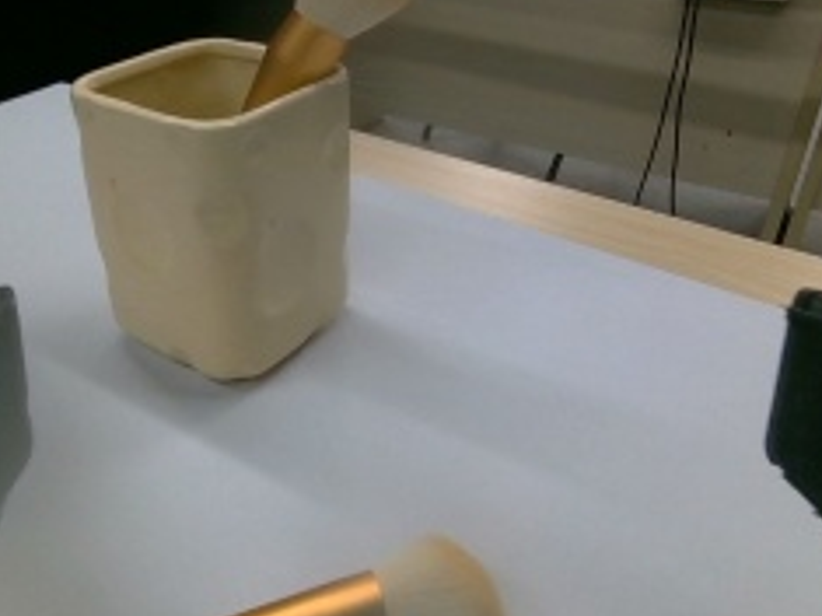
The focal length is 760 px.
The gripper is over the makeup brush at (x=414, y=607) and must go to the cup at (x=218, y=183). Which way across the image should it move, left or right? Left
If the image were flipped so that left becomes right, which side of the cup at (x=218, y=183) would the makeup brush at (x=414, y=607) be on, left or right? Left
